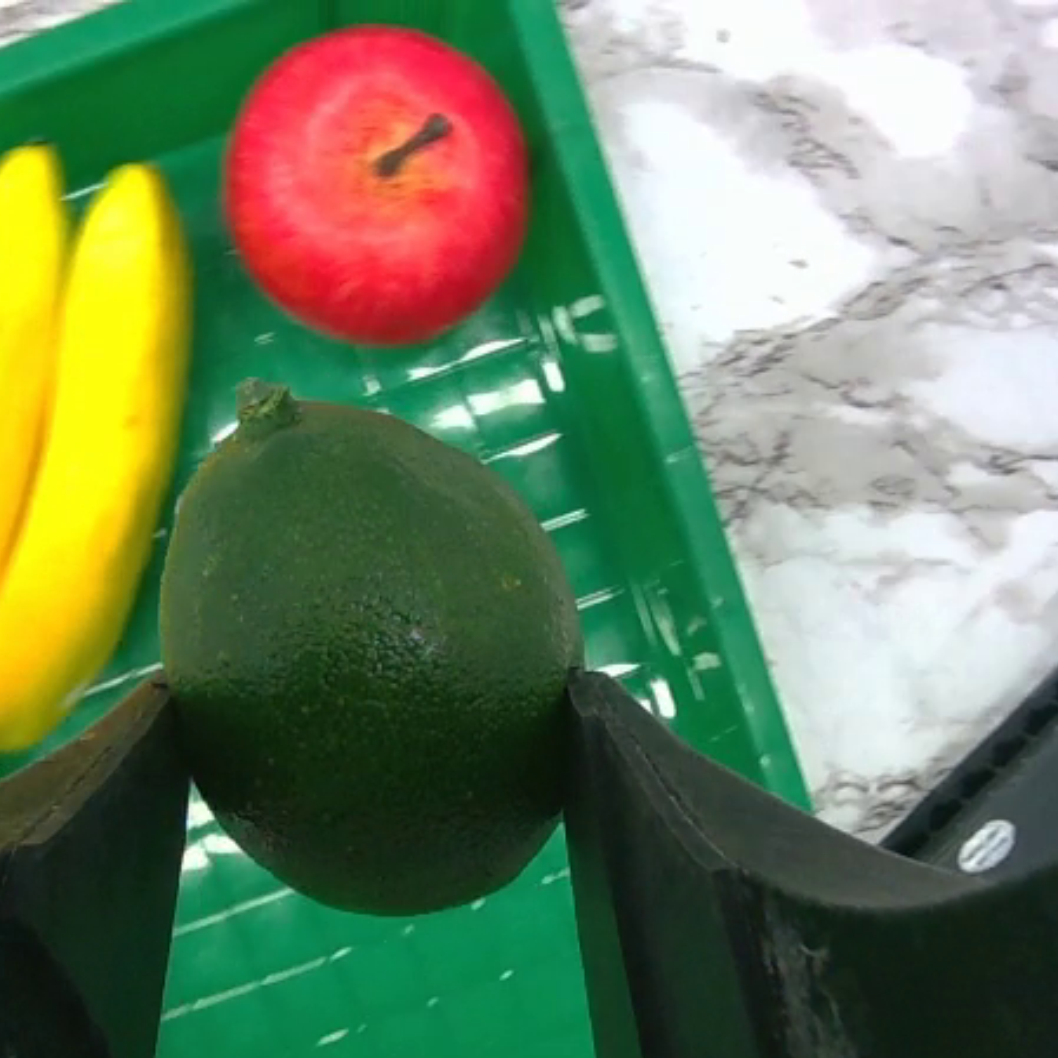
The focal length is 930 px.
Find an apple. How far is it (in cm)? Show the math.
Location: (373, 194)
Opposite edges: (225, 186), (529, 186)
Span in pixels = 529 − 225 = 304 px
Actual span ≈ 7.3 cm
Depth = focal length × actual span / span in pixels = 930 × 7.3 / 304 = 22.3 cm
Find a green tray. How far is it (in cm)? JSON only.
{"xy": [312, 1014], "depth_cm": 30.8}
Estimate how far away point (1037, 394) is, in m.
0.295
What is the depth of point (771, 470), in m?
0.295
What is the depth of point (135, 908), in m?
0.100
